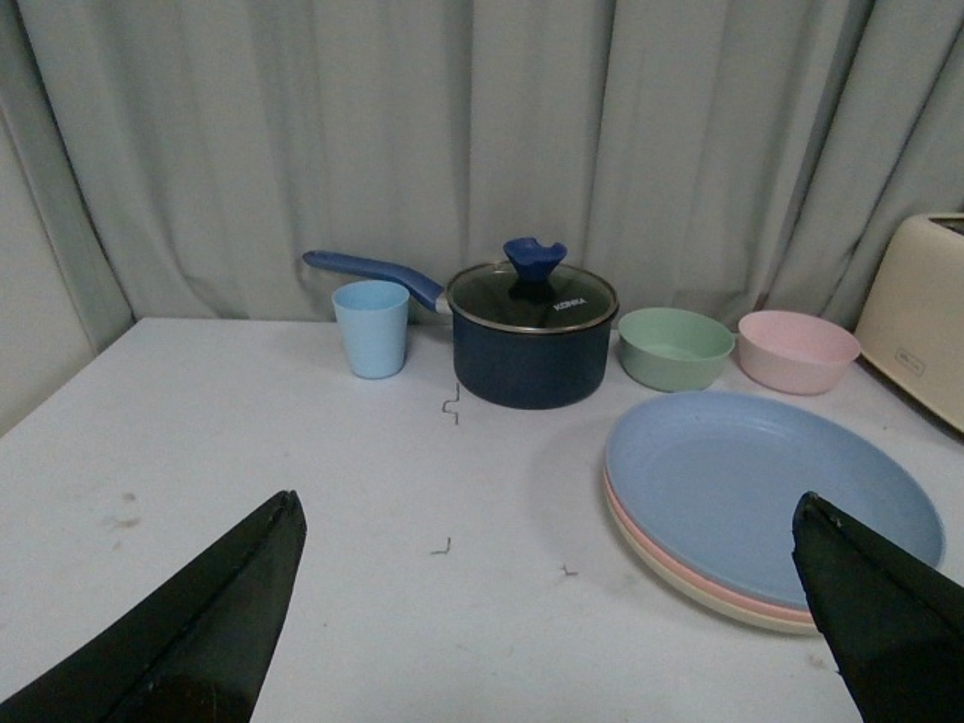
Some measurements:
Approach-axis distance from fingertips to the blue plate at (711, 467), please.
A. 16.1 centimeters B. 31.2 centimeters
B. 31.2 centimeters

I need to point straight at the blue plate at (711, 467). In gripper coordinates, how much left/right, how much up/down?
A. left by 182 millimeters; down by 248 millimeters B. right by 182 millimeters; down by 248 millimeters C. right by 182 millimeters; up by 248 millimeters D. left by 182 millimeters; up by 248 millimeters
B. right by 182 millimeters; down by 248 millimeters

